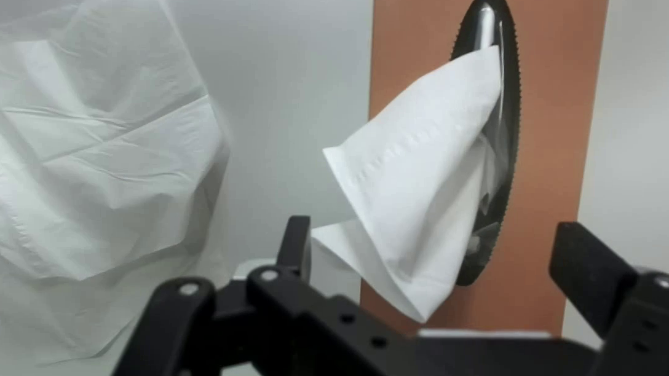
If I drew a straight line from the table at (x=297, y=54) to the tissue box at (x=559, y=85), how long would it be in cm? Format: JSON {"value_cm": 20.7}
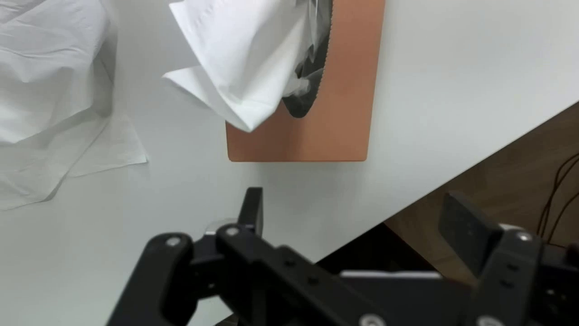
If I drew a straight line from the tuft at (x=249, y=59) to the wooden floor at (x=511, y=181), how long would it be in cm? Format: JSON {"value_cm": 138.0}
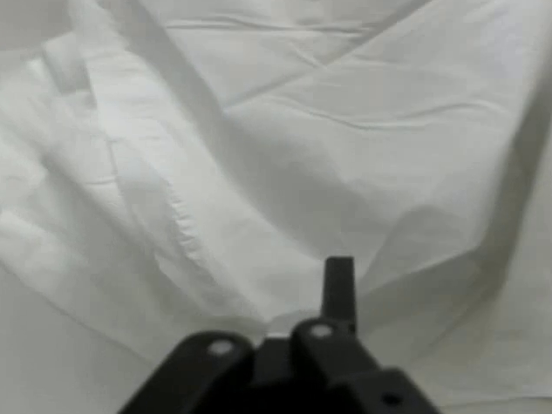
If I drew a straight line from pixel (x=181, y=271) to pixel (x=517, y=241), how long would it be in cm? Format: JSON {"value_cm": 15.8}
